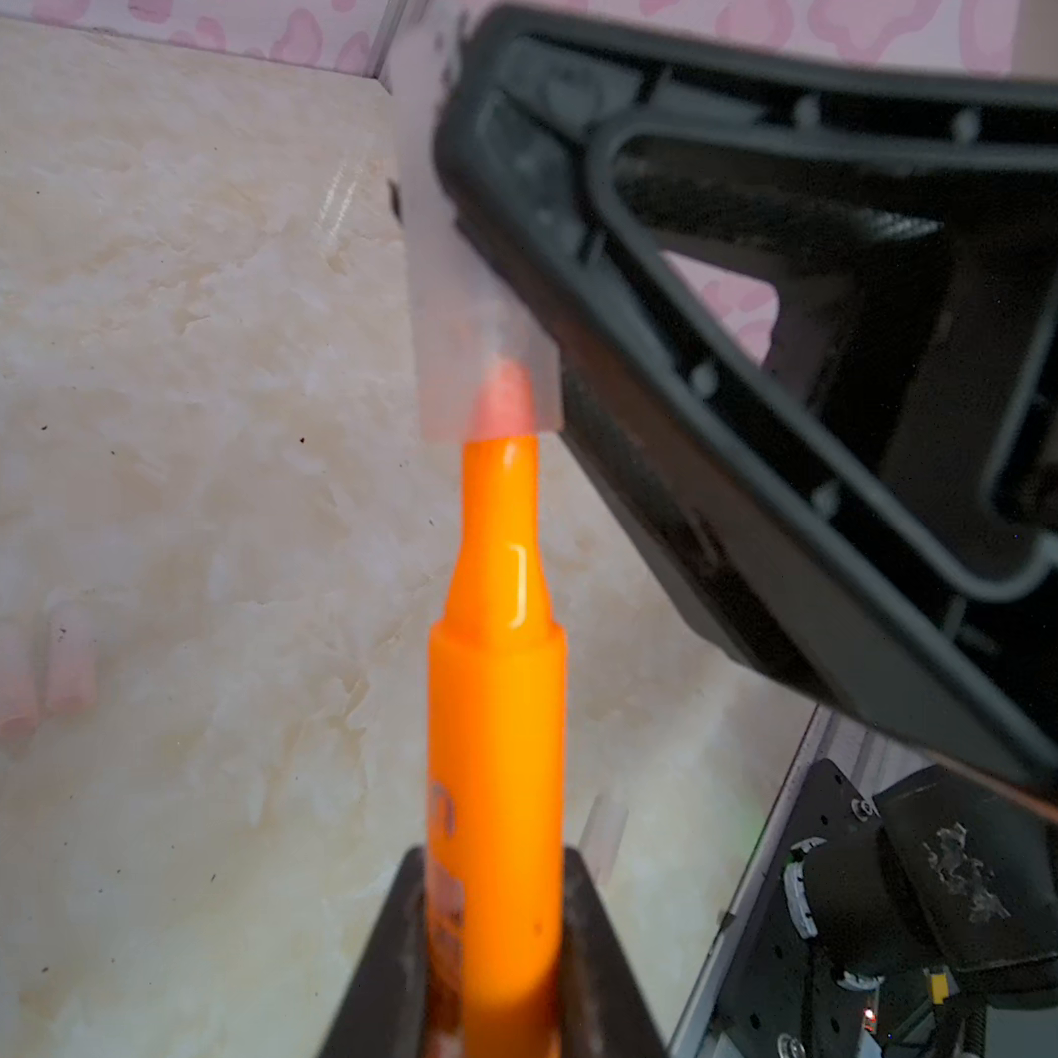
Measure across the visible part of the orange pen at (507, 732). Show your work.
Real span ≈ 1.3 cm
Edges: (429, 732), (564, 733)
Apparent span = √((564 − 429)² + (733 − 732)²) = 135 px
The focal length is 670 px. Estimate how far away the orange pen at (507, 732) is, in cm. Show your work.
Distance = focal length × real span ÷ apparent span = 670 × 1.3 ÷ 135 = 6.5 cm
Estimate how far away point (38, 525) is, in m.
0.289
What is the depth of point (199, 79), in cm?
54.8
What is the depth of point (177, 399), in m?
0.361
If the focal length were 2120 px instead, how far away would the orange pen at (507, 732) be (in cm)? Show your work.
Distance = focal length × real span ÷ apparent span = 2120 × 1.3 ÷ 135 = 20.4 cm
